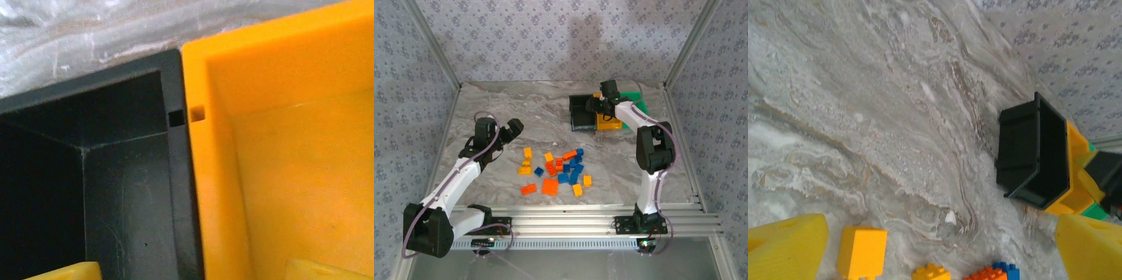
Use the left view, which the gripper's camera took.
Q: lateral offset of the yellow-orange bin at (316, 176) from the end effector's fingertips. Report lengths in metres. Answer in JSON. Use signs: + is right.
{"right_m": 0.077}

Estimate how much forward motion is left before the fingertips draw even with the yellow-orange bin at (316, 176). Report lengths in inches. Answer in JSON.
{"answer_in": 3.2}

